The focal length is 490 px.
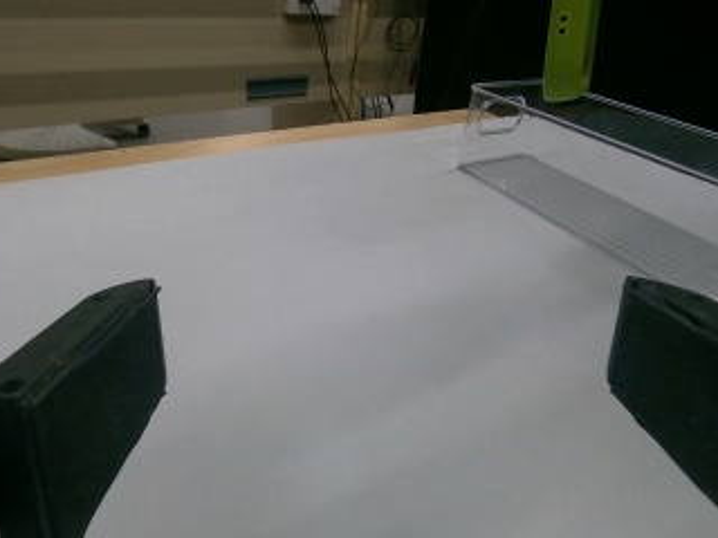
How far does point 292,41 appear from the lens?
58.01 inches

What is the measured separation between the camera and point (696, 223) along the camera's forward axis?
0.320 metres

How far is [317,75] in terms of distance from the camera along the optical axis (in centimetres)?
157.8

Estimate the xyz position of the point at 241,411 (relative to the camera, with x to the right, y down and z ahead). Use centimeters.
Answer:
(-4.9, 5.9, 20.1)

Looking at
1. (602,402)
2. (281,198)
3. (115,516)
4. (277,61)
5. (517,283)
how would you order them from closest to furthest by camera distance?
(115,516)
(602,402)
(517,283)
(281,198)
(277,61)

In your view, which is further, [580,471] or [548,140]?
[548,140]

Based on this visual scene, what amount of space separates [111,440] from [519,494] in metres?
0.160

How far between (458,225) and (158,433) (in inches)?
9.76

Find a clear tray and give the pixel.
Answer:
(631, 225)

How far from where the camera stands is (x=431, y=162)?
0.456m

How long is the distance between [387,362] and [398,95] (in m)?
1.703

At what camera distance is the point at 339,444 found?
0.632 feet

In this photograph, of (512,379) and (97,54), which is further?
(97,54)

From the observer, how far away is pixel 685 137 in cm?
35.4

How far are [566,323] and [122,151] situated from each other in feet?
1.367

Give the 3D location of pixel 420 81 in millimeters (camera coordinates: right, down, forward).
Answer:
(190, -584, 1528)

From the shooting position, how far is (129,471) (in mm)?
172

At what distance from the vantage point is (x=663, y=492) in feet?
0.631
